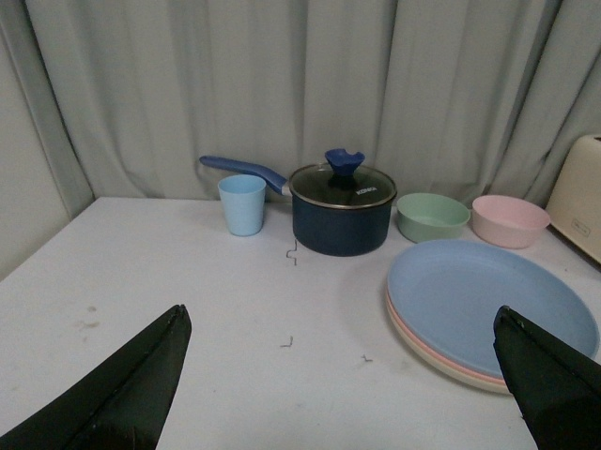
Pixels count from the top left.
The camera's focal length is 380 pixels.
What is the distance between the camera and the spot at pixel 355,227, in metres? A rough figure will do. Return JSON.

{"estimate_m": 0.55}

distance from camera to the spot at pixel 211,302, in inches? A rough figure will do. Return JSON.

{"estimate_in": 19}

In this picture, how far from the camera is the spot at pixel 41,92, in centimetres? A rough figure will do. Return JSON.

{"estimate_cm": 58}

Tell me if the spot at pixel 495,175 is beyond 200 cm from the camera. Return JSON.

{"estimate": false}

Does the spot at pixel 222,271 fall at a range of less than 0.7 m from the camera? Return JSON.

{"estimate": true}

